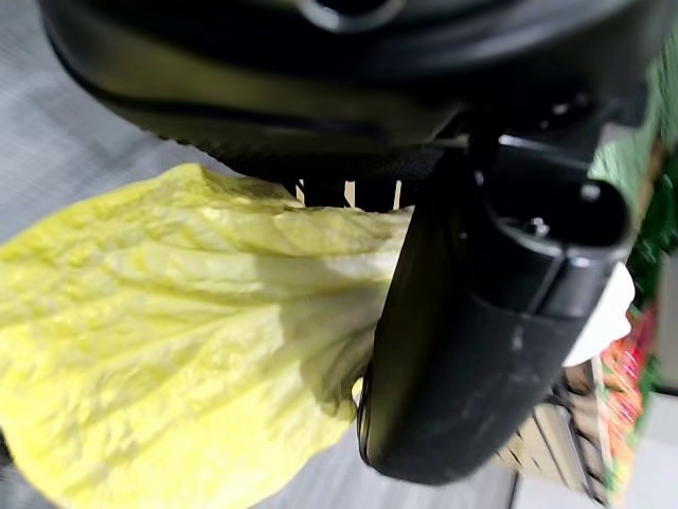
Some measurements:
From the lens, the spot at pixel (x=28, y=296) is about 11.2cm away.
From the lens, the spot at pixel (x=382, y=426) is about 7.7cm away.
From the lens, the spot at pixel (x=90, y=176) is about 57.0cm away.
From the lens, the spot at pixel (x=49, y=88) is about 52.8cm away.
From the lens, the spot at pixel (x=97, y=381) is about 9.4cm away.
From the lens, the spot at pixel (x=54, y=418) is about 8.8cm away.
